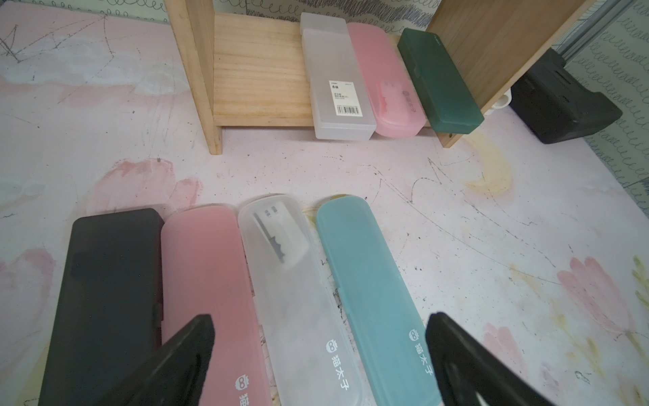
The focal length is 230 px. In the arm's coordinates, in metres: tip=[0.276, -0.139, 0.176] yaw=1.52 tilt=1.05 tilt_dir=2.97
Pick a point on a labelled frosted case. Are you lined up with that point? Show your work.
Labelled frosted case: pixel (307, 340)
Spot straight below the gripper: (291, 341)
Offset right in the image ≈ 0.017 m
Offset up in the image ≈ 0.000 m
Image right, in the arm's axes = (cos(yaw), sin(yaw)) = (cos(1.52), sin(1.52)) = (0.051, 0.999)
Image up, in the arm's axes = (-sin(yaw), cos(yaw)) = (-0.999, 0.051)
Move = offset right · image right + offset up · image up = 0.017 · (0.051, 0.999) + 0.000 · (-0.999, 0.051) = (0.001, 0.017) m
Goal = tip + move = (0.276, -0.139) + (0.001, 0.017) = (0.277, -0.122) m
Distance to move = √(0.001² + 0.017²) = 0.017 m
Lined up (within 0.02 m)? 0.017 < 0.02, so yes
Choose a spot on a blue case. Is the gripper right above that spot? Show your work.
Blue case: pixel (386, 324)
Spot straight below the gripper: (291, 341)
Offset right in the image ≈ 0.102 m
Offset up in the image ≈ 0.014 m
Image right, in the arm's axes = (cos(yaw), sin(yaw)) = (cos(1.52), sin(1.52)) = (0.051, 0.999)
Image up, in the arm's axes = (-sin(yaw), cos(yaw)) = (-0.999, 0.051)
Move = offset right · image right + offset up · image up = 0.102 · (0.051, 0.999) + 0.014 · (-0.999, 0.051) = (-0.009, 0.103) m
Goal = tip + move = (0.276, -0.139) + (-0.009, 0.103) = (0.267, -0.036) m
Distance to move = √((-0.009)² + 0.103²) = 0.103 m
Lined up (within 0.02 m)? 0.103 ≥ 0.02, so no
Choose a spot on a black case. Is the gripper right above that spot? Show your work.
Black case: pixel (106, 337)
Spot straight below the gripper: (291, 341)
Offset right in the image ≈ -0.149 m
Offset up in the image ≈ 0.001 m
Image right, in the arm's axes = (cos(yaw), sin(yaw)) = (cos(1.52), sin(1.52)) = (0.051, 0.999)
Image up, in the arm's axes = (-sin(yaw), cos(yaw)) = (-0.999, 0.051)
Move = offset right · image right + offset up · image up = -0.149 · (0.051, 0.999) + 0.001 · (-0.999, 0.051) = (-0.009, -0.149) m
Goal = tip + move = (0.276, -0.139) + (-0.009, -0.149) = (0.267, -0.288) m
Distance to move = √((-0.009)² + (-0.149)²) = 0.149 m
Lined up (within 0.02 m)? 0.149 ≥ 0.02, so no
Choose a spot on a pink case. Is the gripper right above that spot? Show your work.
Pink case: pixel (206, 279)
Spot straight below the gripper: (291, 341)
Offset right in the image ≈ -0.086 m
Offset up in the image ≈ 0.048 m
Image right, in the arm's axes = (cos(yaw), sin(yaw)) = (cos(1.52), sin(1.52)) = (0.051, 0.999)
Image up, in the arm's axes = (-sin(yaw), cos(yaw)) = (-0.999, 0.051)
Move = offset right · image right + offset up · image up = -0.086 · (0.051, 0.999) + 0.048 · (-0.999, 0.051) = (-0.052, -0.083) m
Goal = tip + move = (0.276, -0.139) + (-0.052, -0.083) = (0.224, -0.222) m
Distance to move = √((-0.052)² + (-0.083)²) = 0.098 m
Lined up (within 0.02 m)? 0.098 ≥ 0.02, so no
